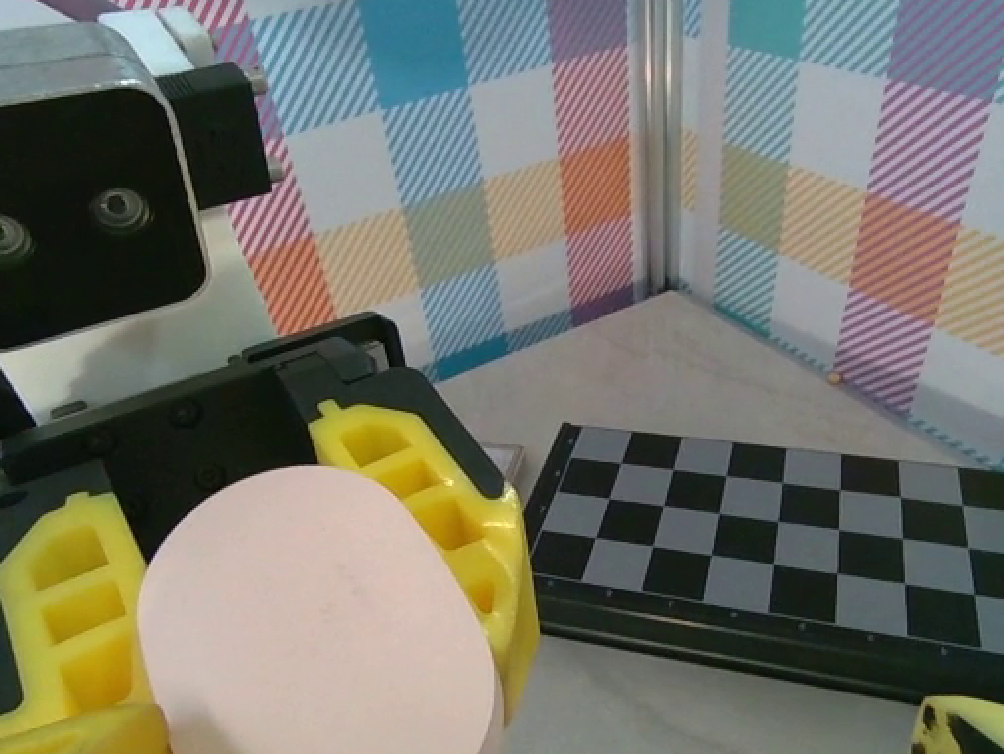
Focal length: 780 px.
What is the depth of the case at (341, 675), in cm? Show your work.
Physical span ≈ 3.9 cm
Opposite edges: (169, 734), (482, 627)
Span in pixels = sqrt((482 - 169)^2 + (734 - 627)^2) = 331 px
Distance = focal length * physical span / span in pixels = 780 * 3.9 / 331 = 9.2 cm
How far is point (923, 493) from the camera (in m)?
0.542
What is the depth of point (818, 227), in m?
0.701
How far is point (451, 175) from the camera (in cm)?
74.0
